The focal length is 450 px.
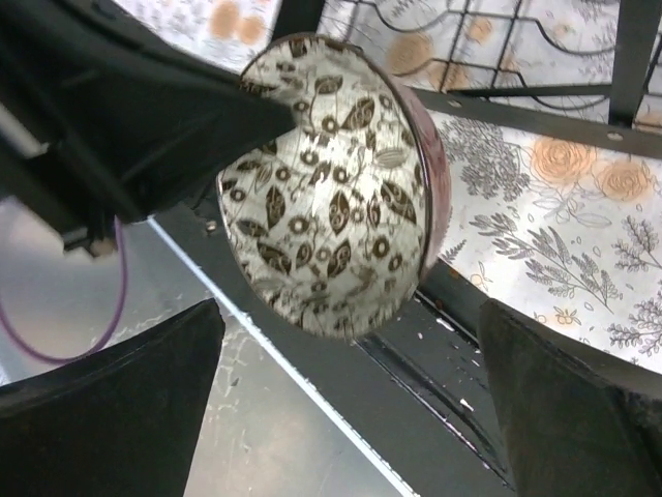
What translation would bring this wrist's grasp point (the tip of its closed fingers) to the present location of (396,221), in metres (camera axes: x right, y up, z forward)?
(0.024, 0.032, 0.054)

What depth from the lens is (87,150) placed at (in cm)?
15.6

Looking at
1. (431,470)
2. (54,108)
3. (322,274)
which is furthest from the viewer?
(431,470)

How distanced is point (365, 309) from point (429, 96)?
17.0 centimetres

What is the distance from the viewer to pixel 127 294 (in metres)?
0.51

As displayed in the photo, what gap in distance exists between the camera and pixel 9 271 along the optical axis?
0.65 meters

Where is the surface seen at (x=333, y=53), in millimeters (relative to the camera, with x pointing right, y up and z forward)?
(1, 70, 162)

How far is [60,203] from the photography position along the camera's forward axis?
15.8cm

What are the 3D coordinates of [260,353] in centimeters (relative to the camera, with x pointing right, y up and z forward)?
(-6.5, -9.7, 41.5)

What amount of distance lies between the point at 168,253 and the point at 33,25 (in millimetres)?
372

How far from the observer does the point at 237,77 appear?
0.621 ft

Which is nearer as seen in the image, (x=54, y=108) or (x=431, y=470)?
(x=54, y=108)

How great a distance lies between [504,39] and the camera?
1.061ft

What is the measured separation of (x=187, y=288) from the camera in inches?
18.35

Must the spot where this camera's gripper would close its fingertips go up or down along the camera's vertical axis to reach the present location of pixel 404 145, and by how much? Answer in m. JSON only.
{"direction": "up", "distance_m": 0.064}

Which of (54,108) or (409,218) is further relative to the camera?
(409,218)

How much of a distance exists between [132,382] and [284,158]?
0.15m

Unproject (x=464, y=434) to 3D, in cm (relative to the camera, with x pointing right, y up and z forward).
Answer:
(9.8, -13.6, 32.0)

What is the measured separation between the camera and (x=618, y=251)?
0.28m

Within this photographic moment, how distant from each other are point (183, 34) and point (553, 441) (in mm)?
530

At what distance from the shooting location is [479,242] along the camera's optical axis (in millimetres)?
325

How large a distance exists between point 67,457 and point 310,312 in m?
0.14

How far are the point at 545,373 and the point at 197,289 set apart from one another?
0.41 metres

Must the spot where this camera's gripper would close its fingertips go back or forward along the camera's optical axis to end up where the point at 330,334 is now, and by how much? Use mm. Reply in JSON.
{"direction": "forward", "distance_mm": 39}

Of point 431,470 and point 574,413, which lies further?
point 431,470

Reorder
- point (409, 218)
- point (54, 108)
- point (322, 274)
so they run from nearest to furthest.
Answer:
point (54, 108), point (409, 218), point (322, 274)

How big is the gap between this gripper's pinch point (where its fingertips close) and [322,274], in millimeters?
69
